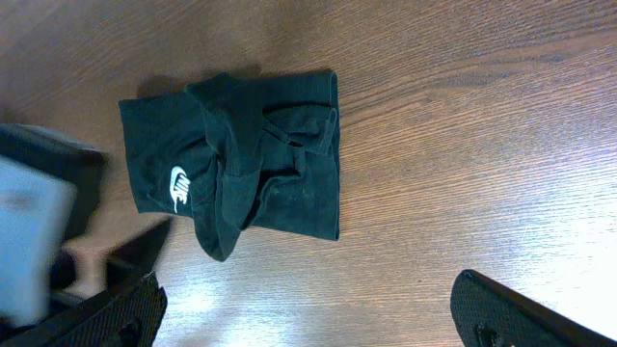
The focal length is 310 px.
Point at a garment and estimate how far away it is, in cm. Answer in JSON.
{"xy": [232, 141], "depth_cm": 25.8}
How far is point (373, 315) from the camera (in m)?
0.321
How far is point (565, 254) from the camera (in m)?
0.249
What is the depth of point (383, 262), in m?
0.308
